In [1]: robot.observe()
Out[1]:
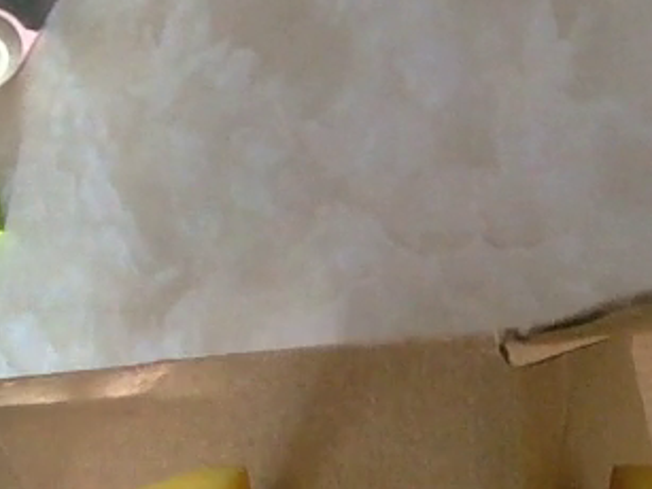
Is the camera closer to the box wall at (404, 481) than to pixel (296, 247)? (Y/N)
Y

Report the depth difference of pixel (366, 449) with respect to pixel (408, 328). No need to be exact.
Around -18cm

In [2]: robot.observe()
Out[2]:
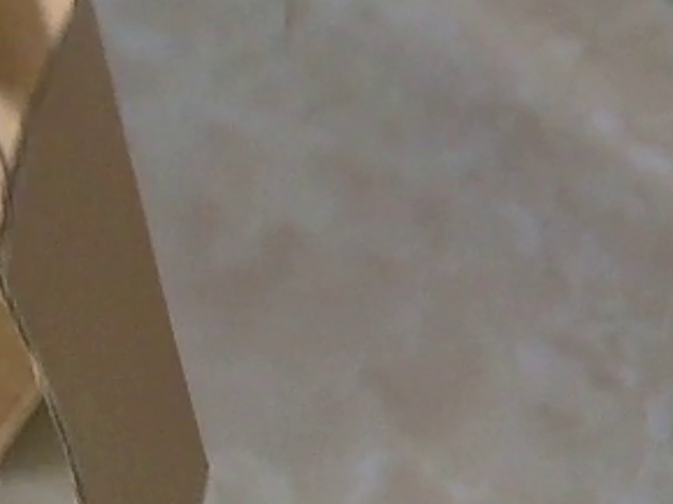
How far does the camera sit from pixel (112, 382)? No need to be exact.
Around 15cm

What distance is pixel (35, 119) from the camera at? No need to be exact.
Around 11cm

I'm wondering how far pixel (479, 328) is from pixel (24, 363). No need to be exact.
Around 13cm

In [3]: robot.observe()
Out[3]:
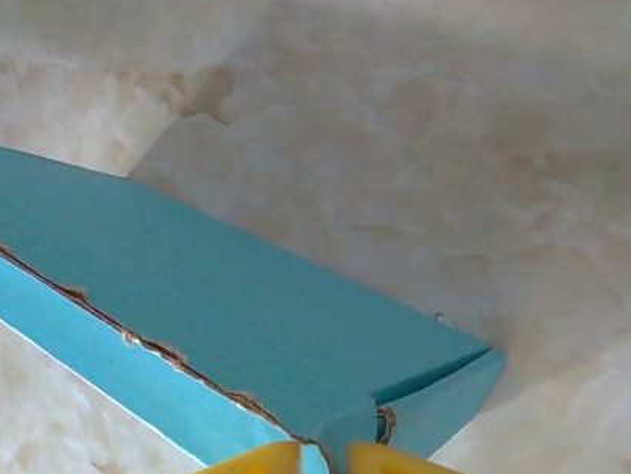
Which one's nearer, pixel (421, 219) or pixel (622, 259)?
Pixel (622, 259)

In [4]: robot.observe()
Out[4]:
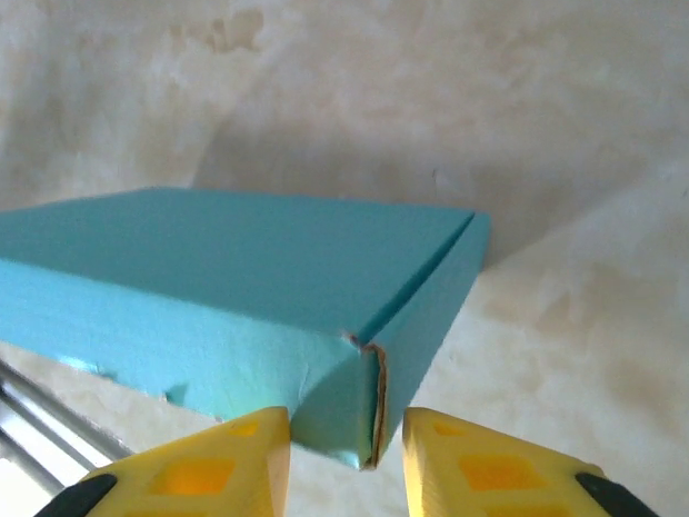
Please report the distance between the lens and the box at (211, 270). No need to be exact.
Around 12cm

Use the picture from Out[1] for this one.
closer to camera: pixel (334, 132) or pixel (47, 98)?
Pixel (334, 132)

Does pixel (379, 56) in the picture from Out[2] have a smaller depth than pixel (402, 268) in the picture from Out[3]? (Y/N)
N

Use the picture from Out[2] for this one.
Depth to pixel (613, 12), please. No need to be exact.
Around 34cm

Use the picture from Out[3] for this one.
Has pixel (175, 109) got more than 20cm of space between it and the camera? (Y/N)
Y

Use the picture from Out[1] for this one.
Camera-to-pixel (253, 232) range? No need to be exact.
Around 31cm

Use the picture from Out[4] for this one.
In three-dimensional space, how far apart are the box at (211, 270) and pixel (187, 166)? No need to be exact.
Around 18cm

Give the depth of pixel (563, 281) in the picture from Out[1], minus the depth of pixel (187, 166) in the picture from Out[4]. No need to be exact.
-4cm

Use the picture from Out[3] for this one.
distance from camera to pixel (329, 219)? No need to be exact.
Around 26cm

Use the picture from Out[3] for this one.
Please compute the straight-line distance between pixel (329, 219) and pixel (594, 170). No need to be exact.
Around 10cm

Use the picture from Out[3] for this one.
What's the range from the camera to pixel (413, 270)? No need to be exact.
Around 24cm

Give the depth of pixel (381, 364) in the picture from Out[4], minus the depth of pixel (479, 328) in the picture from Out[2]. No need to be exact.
-18cm

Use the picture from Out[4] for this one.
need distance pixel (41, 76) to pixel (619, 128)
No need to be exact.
Around 40cm

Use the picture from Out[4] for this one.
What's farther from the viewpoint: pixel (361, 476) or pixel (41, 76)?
Pixel (41, 76)

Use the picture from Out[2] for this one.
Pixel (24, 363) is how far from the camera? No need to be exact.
Around 27cm

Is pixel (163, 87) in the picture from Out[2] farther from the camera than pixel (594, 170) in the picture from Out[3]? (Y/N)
Y

